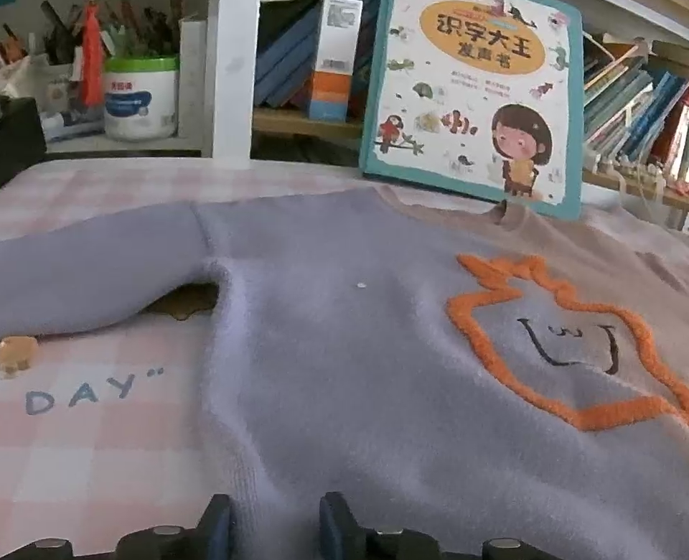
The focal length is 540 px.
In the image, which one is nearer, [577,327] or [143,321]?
[143,321]

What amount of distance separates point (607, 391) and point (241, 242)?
0.697 ft

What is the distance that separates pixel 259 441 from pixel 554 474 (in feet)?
0.350

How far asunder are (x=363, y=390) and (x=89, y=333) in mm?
135

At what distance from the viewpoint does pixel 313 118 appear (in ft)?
1.891

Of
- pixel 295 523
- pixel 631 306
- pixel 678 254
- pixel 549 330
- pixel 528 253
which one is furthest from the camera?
pixel 678 254

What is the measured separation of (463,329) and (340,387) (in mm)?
90

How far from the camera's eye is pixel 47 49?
605 mm

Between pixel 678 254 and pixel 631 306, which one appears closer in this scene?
pixel 631 306

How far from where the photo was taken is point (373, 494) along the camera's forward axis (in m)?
0.156

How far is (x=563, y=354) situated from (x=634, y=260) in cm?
22.5

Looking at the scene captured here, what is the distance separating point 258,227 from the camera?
0.332 metres

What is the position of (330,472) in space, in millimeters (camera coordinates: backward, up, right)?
(-162, -60, -4)

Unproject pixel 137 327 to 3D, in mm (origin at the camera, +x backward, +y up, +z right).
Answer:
(-246, -21, -100)

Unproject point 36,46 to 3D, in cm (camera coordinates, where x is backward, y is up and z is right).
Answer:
(-60.6, 34.6, -40.5)

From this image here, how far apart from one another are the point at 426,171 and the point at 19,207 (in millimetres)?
375

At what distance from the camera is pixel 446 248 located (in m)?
0.359

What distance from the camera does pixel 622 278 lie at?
389mm

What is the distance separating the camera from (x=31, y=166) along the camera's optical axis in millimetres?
481

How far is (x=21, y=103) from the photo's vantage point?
480 mm

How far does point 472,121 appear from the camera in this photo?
21.18 inches

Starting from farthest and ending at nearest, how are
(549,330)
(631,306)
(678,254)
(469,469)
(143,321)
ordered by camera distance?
(678,254), (631,306), (549,330), (143,321), (469,469)

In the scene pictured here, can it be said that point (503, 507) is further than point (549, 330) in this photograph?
No
